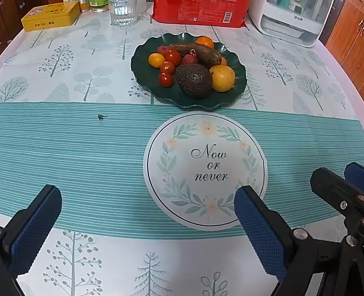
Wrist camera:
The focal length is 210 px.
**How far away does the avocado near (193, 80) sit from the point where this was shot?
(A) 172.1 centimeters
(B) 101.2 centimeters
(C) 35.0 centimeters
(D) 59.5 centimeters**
C

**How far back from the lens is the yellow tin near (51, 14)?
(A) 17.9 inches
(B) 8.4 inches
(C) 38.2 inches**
A

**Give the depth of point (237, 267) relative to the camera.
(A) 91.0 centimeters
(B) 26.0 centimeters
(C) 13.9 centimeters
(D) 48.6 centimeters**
B

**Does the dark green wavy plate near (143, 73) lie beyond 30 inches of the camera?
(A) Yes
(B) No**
B

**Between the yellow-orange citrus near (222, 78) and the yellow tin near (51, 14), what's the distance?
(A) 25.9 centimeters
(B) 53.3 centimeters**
B

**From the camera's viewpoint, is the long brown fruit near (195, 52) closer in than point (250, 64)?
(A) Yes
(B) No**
A

